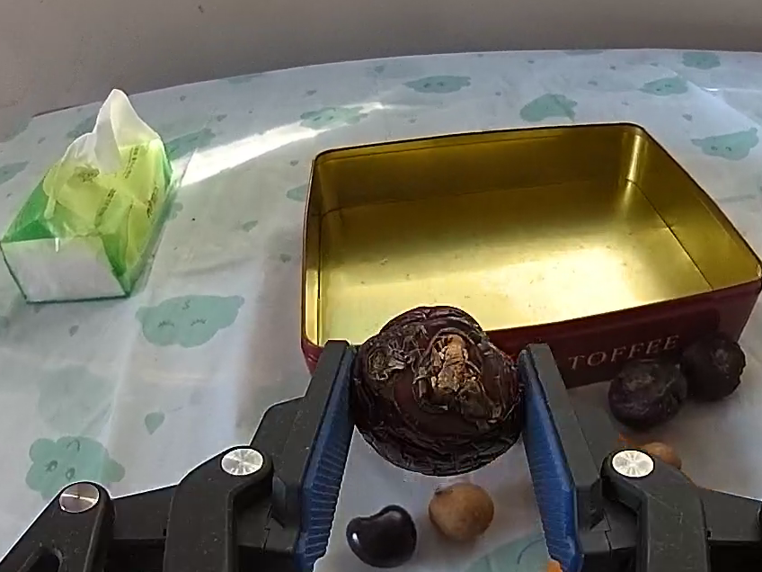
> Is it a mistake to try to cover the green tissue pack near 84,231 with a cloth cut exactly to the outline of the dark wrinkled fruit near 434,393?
yes
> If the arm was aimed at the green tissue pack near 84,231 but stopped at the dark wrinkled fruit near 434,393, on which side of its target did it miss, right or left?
right
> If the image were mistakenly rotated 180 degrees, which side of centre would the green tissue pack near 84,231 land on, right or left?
right
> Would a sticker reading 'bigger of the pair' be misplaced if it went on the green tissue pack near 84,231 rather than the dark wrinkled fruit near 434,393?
no
